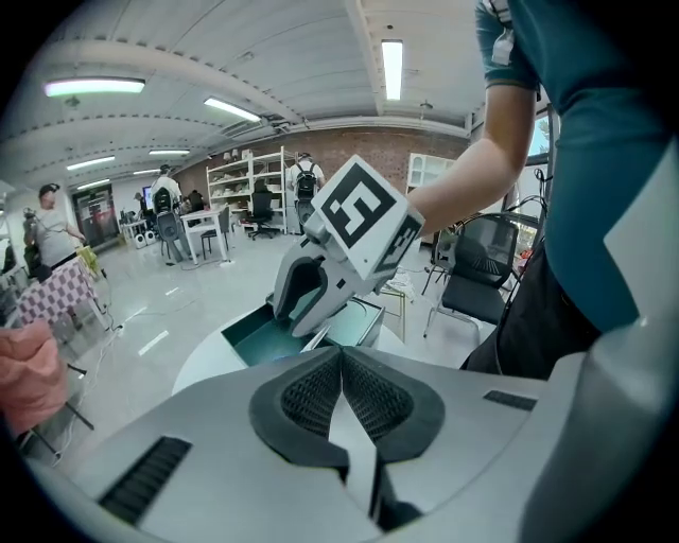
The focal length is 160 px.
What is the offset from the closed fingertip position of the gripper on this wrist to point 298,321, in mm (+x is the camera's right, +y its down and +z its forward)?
(-57, 10, 75)

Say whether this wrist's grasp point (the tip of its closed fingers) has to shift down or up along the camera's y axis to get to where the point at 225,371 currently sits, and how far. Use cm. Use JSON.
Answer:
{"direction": "down", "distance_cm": 15.4}

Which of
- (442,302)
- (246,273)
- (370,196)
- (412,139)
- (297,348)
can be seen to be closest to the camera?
(370,196)

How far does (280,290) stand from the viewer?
7.98 inches

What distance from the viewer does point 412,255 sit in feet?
10.478

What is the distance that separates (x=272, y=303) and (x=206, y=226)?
275.4 cm

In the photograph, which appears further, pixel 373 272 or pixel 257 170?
pixel 257 170

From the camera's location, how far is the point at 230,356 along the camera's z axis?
285 mm

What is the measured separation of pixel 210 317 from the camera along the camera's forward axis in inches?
50.39

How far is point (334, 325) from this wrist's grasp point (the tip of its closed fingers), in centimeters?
23.4

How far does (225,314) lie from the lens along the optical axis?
1364mm

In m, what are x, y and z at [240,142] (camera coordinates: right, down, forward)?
(-3.061, -3.936, 3.729)

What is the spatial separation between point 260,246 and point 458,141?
16.949 ft

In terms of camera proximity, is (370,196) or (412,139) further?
(412,139)

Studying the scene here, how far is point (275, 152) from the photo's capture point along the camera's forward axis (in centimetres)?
381.4

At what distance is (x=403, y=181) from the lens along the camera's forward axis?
3.401 metres

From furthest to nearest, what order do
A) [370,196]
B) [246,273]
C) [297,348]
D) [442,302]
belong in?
[246,273] > [442,302] > [297,348] > [370,196]

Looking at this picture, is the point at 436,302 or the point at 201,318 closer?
the point at 201,318

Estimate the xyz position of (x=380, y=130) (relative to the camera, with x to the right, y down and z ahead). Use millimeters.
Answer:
(983, -3322, 3078)

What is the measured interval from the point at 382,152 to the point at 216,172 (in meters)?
5.085

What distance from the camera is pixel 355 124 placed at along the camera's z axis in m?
2.964

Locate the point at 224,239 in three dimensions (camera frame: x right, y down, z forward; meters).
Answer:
(-2.407, -0.636, 2.924)

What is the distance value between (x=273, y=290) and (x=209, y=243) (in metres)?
2.175

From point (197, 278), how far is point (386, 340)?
258.6 centimetres

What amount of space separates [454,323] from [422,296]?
53.1 cm

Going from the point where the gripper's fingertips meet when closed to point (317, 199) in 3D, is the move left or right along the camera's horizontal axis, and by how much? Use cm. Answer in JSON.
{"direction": "left", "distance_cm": 2.9}

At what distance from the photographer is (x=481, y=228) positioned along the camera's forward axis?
1.062 m
